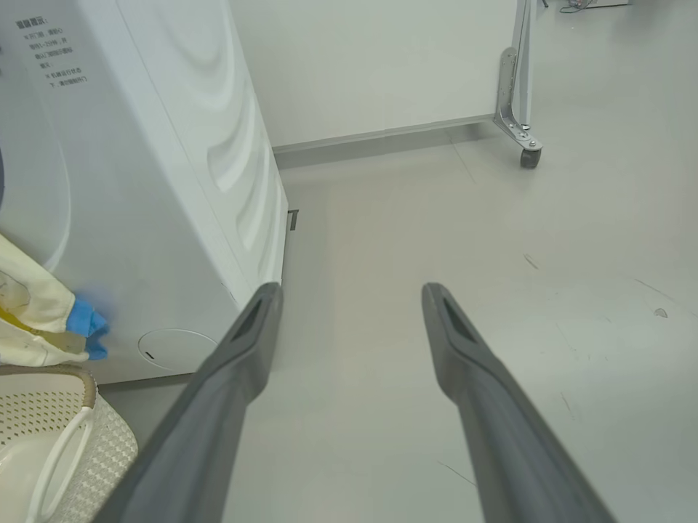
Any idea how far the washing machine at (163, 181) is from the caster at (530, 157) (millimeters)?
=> ~719 mm
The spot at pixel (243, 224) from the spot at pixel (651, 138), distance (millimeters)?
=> ~876 mm
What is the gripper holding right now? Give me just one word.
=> Nothing
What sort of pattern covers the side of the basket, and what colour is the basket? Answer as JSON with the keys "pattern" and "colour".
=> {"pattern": "small holes", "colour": "cream"}
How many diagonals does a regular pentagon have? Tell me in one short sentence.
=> A regular pentagon has five diagonals.
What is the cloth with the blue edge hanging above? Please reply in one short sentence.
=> It is hanging above a cream-coloured basket.
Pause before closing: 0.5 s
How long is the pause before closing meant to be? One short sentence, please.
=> The pause before closing is 0.5 s.
